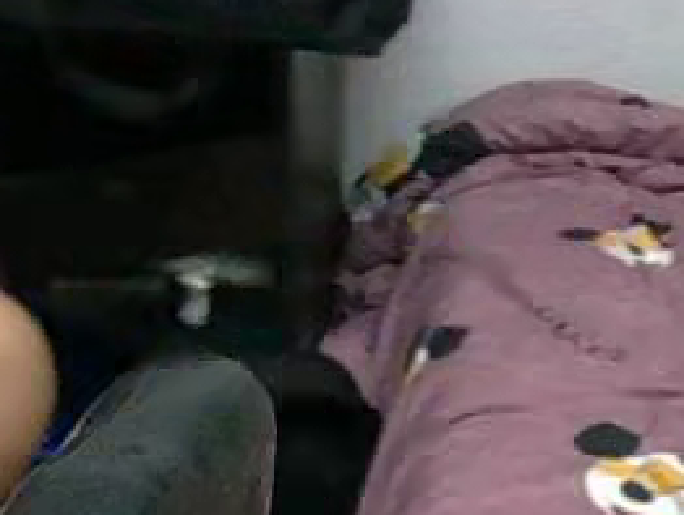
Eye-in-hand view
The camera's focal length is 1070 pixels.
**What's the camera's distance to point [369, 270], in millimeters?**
I'd say 1382 mm.

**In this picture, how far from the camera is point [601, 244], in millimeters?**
1150 mm from the camera.

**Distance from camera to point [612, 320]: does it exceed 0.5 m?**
yep

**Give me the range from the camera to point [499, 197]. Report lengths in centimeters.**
Depth: 127.0 cm.

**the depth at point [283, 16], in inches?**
Its depth is about 38.4 in.

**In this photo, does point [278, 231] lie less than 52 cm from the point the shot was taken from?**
nope

